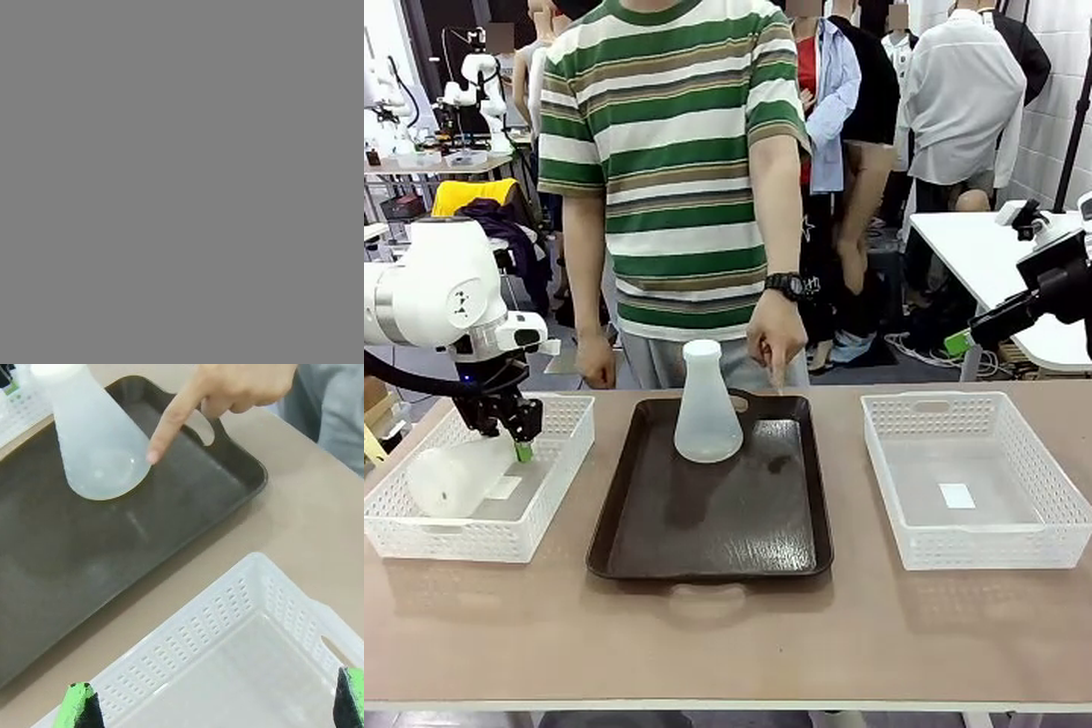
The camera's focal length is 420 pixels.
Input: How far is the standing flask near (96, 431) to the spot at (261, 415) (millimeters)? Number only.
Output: 211
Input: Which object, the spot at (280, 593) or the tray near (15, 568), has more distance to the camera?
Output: tray near (15, 568)
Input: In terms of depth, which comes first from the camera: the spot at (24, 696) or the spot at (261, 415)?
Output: spot at (24, 696)
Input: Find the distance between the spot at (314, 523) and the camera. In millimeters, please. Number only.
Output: 406
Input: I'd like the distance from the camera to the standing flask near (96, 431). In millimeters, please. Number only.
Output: 407
